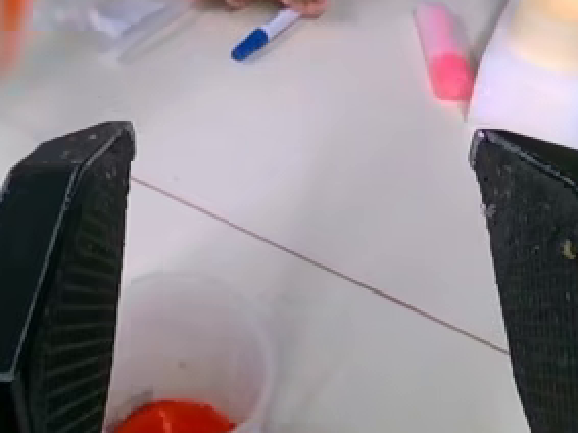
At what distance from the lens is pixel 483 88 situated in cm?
51.6

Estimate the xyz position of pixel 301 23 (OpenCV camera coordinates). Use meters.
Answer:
(0.010, -0.150, 0.618)

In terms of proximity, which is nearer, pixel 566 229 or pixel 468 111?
pixel 566 229

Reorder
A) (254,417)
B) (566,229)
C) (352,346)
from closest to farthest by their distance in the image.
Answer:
(566,229) → (254,417) → (352,346)

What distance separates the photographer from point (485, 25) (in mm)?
626

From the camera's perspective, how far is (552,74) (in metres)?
0.50

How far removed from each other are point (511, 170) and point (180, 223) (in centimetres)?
37.2

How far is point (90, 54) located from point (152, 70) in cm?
4.8

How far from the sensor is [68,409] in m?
0.07

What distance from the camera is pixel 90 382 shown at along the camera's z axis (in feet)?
0.26

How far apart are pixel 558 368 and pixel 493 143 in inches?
1.13

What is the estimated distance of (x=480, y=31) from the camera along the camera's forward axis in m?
0.62

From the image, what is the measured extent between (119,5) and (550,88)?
31.8 centimetres

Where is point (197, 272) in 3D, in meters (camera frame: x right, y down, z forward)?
(-0.049, 0.029, 0.428)

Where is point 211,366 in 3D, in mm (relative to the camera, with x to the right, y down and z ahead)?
(-35, 66, 368)

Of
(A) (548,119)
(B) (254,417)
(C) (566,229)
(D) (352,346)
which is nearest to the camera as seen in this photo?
(C) (566,229)

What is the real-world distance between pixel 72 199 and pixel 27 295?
0.039ft

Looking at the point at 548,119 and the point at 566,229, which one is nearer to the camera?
the point at 566,229

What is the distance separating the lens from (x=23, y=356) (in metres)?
0.06

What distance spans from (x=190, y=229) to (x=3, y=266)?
0.39m

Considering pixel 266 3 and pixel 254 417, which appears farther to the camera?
pixel 266 3

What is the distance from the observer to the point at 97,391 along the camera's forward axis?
0.264 ft

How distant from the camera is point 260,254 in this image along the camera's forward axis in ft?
1.45
